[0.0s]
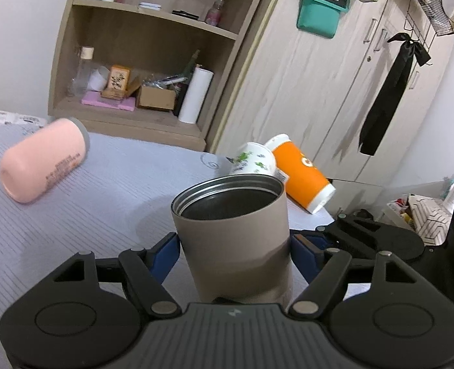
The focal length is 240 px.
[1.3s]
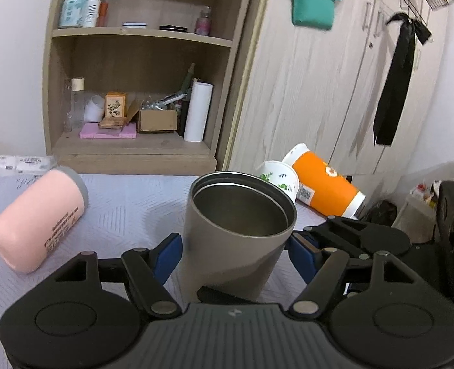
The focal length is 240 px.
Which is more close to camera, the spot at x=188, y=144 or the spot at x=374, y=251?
The spot at x=374, y=251.
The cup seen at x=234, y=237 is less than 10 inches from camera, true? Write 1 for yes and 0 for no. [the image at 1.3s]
1
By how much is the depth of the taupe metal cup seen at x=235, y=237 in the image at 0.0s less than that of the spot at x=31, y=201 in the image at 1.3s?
1.8 inches.
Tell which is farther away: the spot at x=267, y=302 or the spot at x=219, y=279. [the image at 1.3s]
The spot at x=267, y=302.
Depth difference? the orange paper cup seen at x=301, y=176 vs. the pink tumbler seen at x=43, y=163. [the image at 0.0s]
~7.7 inches.
